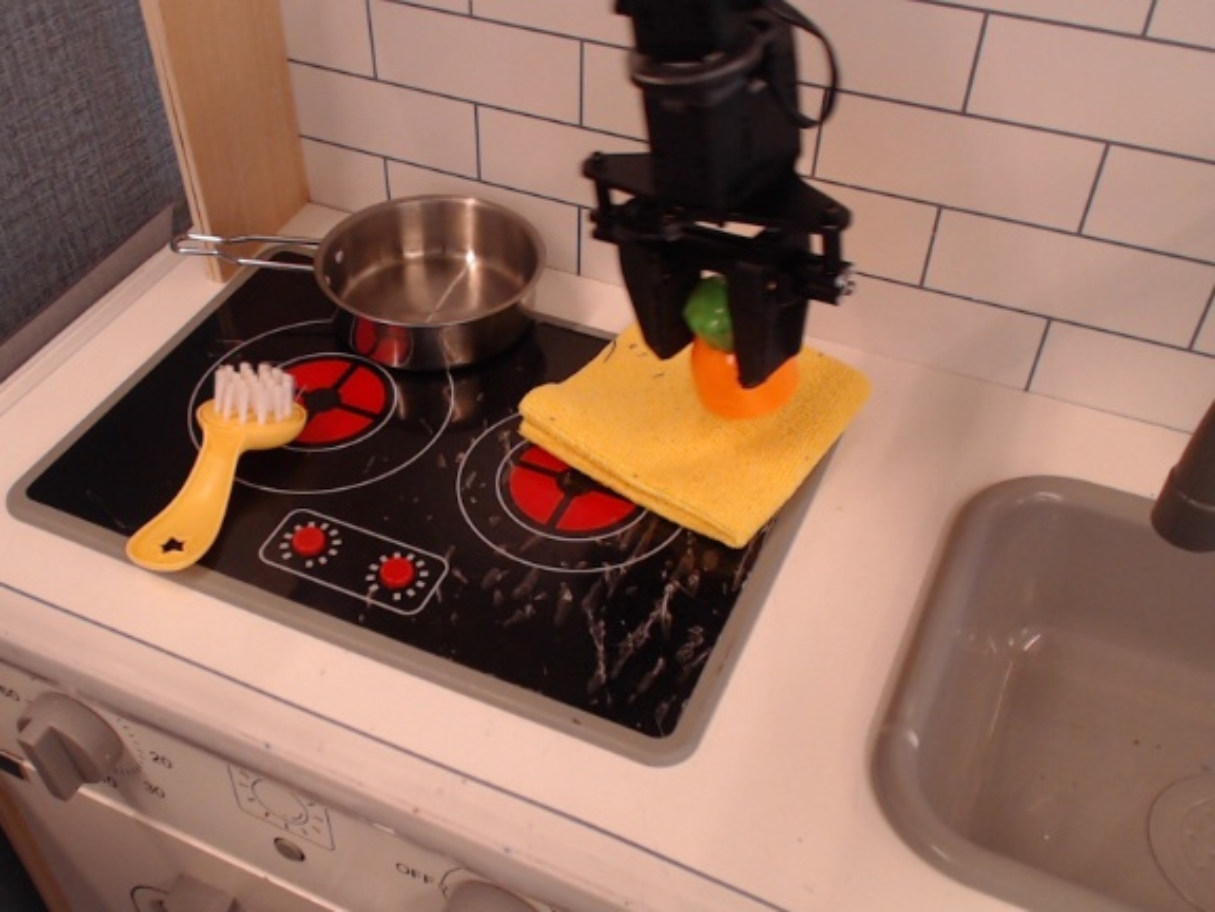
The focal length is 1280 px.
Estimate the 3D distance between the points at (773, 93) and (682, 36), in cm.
4.2
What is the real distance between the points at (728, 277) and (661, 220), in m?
0.044
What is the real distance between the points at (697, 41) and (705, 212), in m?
0.053
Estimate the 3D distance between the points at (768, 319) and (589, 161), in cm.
8.9
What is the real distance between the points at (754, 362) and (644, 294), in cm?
4.7
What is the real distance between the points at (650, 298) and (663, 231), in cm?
2.4
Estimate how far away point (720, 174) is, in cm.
39.3
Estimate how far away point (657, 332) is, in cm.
45.1
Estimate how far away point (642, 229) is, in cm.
43.2
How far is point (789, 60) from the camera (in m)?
0.398
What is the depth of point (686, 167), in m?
0.398
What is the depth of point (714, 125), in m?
0.383
